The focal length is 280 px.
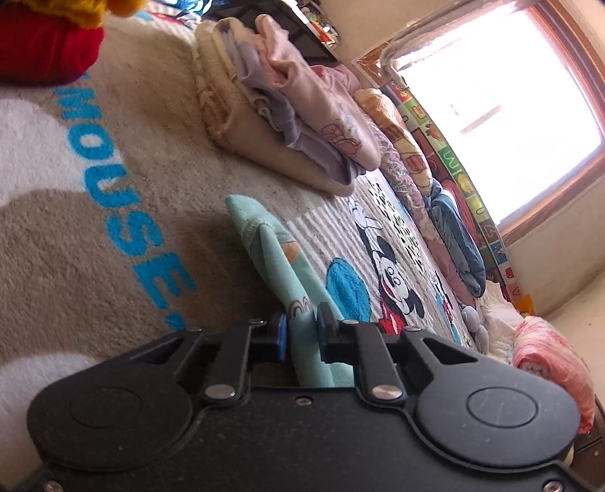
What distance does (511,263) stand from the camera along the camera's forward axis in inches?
62.25

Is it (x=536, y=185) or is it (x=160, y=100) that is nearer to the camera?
(x=160, y=100)

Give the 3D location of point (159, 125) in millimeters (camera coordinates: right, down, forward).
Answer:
(-112, -91, 184)

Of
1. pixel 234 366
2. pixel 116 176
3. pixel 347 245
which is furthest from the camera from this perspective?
pixel 347 245

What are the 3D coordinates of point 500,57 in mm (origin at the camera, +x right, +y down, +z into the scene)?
(1343, -1275, 1254)

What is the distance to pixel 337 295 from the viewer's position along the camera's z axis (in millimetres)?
265

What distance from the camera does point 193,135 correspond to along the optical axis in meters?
0.214

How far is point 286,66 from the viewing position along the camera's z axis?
22.8 centimetres

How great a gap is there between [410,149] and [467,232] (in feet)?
1.712

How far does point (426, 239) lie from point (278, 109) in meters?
1.166

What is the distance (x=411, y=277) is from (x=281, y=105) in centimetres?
43.9

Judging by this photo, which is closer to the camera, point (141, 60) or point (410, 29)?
point (141, 60)

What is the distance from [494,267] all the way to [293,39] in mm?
2116

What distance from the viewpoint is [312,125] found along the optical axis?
0.265m

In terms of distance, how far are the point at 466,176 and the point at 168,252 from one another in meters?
1.797

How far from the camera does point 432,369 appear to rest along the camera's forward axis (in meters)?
0.063

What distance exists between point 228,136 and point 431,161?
64.48 inches

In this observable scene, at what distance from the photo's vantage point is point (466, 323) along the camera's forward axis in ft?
3.467

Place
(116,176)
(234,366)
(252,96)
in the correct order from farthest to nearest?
(252,96), (116,176), (234,366)

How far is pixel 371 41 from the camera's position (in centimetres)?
149.2

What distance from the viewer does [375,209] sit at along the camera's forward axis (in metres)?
0.629

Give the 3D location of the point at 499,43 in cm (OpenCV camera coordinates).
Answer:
(135.4, -138.5, 121.1)
